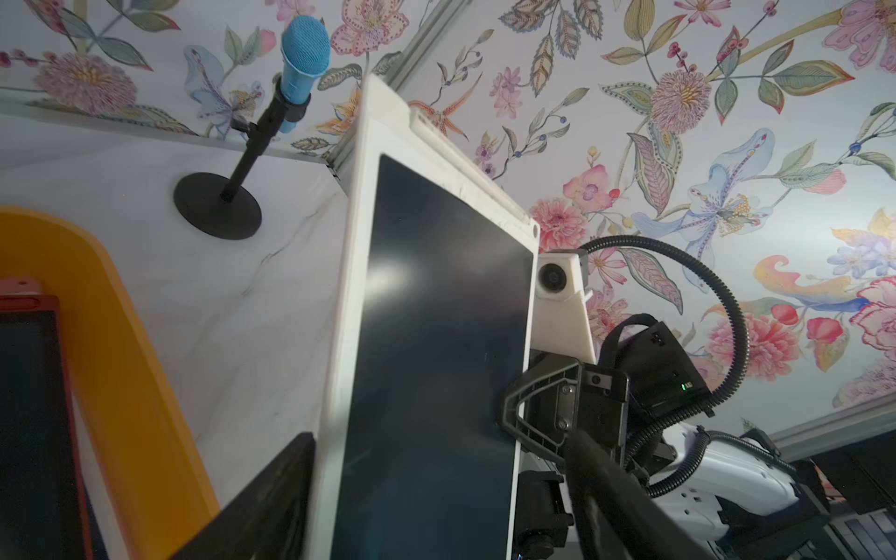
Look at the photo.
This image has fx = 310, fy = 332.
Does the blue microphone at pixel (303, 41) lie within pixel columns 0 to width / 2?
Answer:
yes
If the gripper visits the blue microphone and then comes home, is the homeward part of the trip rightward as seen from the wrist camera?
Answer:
yes
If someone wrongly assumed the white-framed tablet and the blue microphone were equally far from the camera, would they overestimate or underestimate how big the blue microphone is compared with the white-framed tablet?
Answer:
underestimate
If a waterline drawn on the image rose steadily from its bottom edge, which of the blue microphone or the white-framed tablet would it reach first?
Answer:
the white-framed tablet
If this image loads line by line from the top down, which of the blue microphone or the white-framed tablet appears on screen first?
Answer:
the blue microphone
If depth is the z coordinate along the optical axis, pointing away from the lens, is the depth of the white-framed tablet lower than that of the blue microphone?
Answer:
yes
